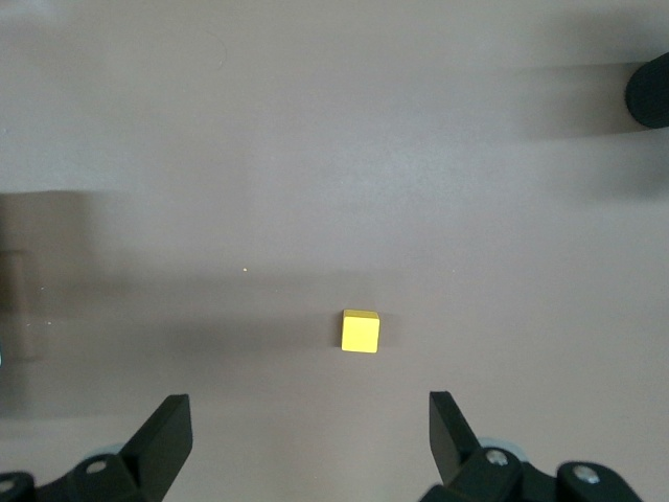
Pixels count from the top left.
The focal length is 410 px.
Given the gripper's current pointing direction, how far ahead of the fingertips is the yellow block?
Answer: 38.7 cm
